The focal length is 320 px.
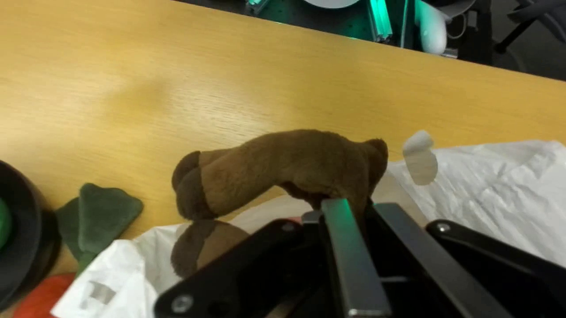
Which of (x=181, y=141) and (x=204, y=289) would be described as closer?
(x=204, y=289)

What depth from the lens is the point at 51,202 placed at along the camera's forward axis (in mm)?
378

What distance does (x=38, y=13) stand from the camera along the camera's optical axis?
1.511 ft

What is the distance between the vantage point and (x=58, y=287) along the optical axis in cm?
29.7

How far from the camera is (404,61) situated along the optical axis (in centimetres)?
46.6

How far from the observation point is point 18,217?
36.4 cm

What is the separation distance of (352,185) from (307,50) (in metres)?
0.37

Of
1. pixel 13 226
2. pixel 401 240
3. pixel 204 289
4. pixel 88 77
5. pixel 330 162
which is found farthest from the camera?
pixel 88 77

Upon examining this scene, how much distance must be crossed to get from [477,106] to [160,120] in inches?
16.83

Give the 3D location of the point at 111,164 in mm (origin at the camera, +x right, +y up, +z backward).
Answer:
(-211, -5, -397)

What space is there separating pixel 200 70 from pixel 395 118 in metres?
0.27

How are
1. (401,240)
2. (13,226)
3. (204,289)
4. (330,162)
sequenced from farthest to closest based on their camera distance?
(13,226)
(330,162)
(401,240)
(204,289)

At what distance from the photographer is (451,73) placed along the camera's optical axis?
462 millimetres

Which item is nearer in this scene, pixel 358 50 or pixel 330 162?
pixel 330 162

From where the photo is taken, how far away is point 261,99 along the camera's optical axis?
43.6cm

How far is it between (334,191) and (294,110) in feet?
1.00

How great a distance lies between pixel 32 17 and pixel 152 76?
200 millimetres

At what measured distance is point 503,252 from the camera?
0.351 ft

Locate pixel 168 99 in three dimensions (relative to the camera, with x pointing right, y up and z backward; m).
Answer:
(-0.153, 0.081, -0.429)

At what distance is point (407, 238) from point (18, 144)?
1.540 ft

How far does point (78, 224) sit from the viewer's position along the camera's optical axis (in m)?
0.35

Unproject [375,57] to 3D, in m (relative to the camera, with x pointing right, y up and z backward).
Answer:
(0.130, 0.149, -0.466)

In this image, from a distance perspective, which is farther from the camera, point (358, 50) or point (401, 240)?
point (358, 50)
